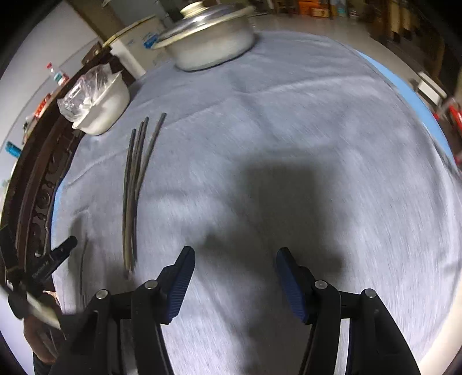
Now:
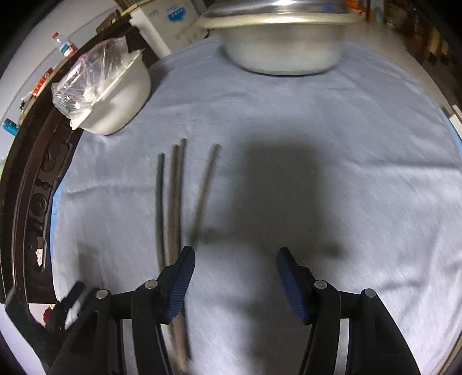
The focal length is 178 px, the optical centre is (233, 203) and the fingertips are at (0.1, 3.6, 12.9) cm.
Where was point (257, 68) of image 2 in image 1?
[192, 67]
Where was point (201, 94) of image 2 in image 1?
[160, 92]
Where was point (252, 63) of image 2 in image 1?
[188, 64]
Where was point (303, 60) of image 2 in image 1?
[217, 52]
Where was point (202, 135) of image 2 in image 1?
[157, 112]
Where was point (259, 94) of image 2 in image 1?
[193, 82]
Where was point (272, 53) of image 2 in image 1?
[198, 54]
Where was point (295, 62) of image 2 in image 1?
[213, 55]
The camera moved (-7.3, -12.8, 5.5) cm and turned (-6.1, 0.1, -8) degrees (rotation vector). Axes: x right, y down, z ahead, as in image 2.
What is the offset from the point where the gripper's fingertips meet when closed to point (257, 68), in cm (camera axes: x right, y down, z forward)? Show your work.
In image 1: (192, 67)
Lens distortion: too large to triangulate
Estimated depth ≈ 19.2 cm
Right of the camera ≈ 3.2 cm
Down from the camera ≈ -18.7 cm
Offset = (right, down, depth) − fingertips = (3.2, -18.7, 19.2) − (0.1, 3.6, 12.9) = (3.1, -22.3, 6.3) cm
Would closing now pinch that exact spot? no
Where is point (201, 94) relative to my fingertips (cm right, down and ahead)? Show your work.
In image 1: (160, 92)
Lens distortion: too large to triangulate
Estimated depth ≈ 21.3 cm
Right of the camera ≈ -4.5 cm
Down from the camera ≈ -15.4 cm
Offset = (right, down, depth) − fingertips = (-4.5, -15.4, 21.3) − (0.1, 3.6, 12.9) = (-4.6, -19.0, 8.4) cm
Would closing now pinch that exact spot? no
